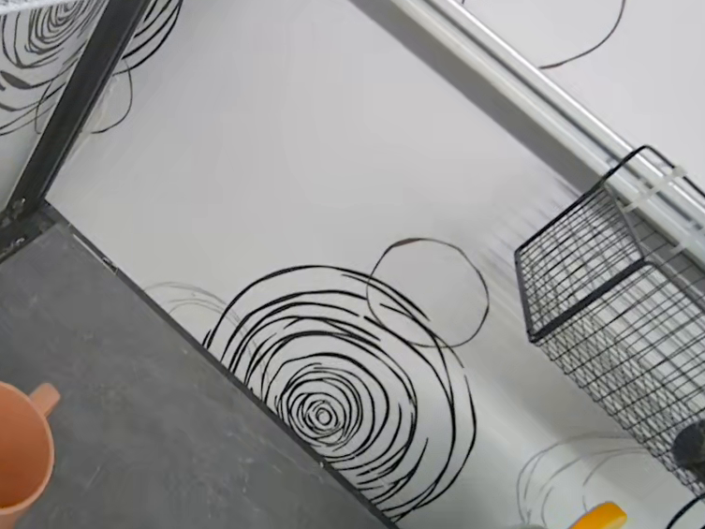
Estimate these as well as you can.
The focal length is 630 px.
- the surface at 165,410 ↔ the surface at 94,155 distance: 0.279 metres
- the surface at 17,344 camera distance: 0.527 metres
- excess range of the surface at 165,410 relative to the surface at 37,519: 0.166 metres
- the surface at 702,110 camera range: 0.595 metres
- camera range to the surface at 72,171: 0.673 metres
